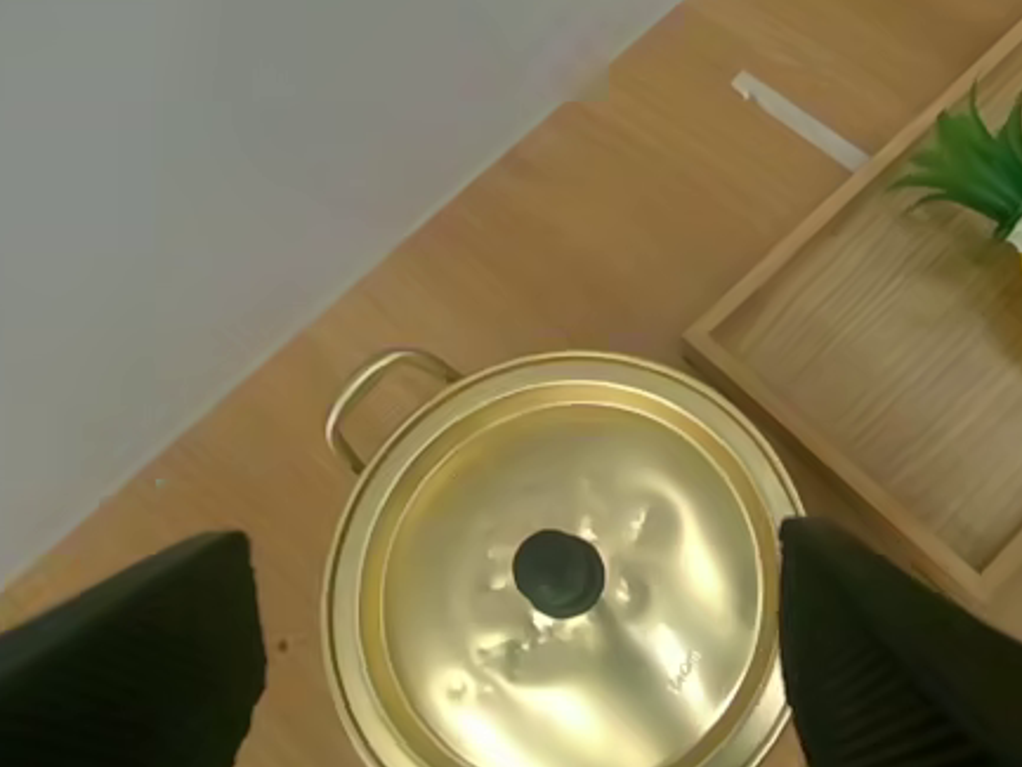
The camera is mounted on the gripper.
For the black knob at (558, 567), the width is 3 centimeters.
